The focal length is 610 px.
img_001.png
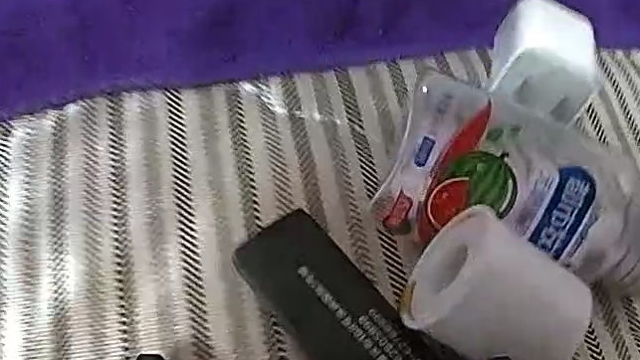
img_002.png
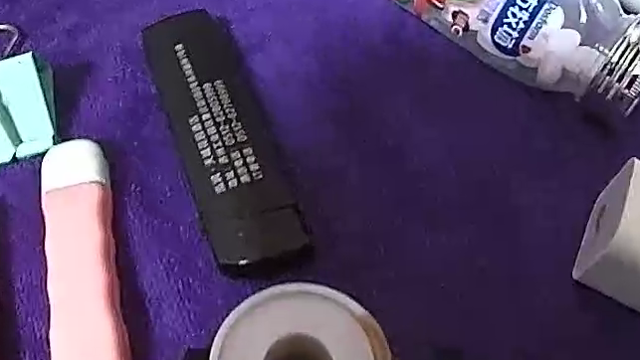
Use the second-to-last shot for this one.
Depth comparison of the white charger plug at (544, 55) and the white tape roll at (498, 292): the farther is the white charger plug.
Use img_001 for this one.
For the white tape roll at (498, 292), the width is 0.03 m.
